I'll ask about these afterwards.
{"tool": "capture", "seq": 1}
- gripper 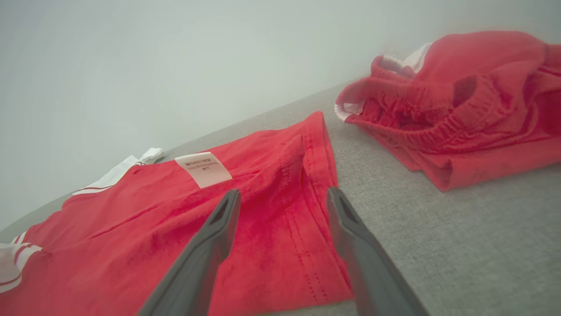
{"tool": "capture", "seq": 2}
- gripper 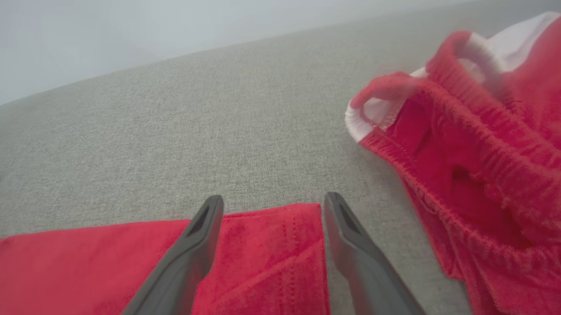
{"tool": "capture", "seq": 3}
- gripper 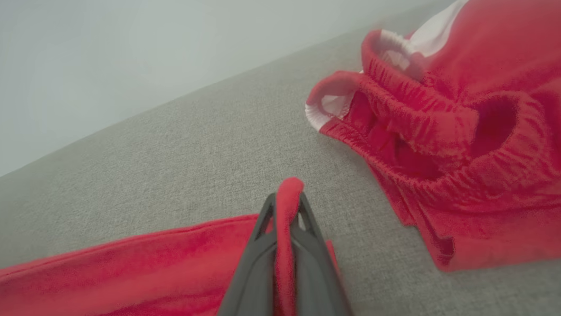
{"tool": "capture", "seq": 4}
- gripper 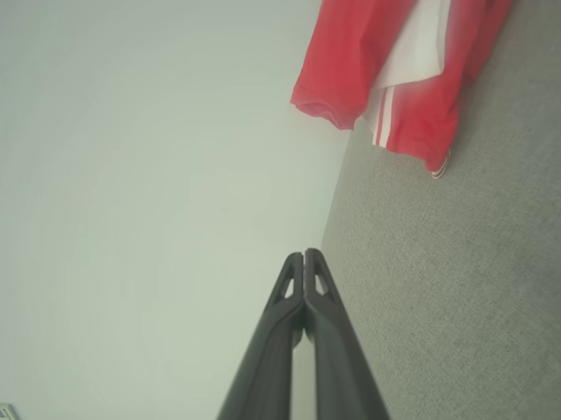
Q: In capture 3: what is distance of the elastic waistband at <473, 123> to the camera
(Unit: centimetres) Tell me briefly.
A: Around 9.6 centimetres.
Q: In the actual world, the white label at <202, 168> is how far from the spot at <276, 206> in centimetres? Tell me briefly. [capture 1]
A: About 5.8 centimetres apart.
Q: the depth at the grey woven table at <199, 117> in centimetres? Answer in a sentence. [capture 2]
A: I'd say 21.1 centimetres.
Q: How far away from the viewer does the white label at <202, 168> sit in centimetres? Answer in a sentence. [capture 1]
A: It's about 14.9 centimetres away.
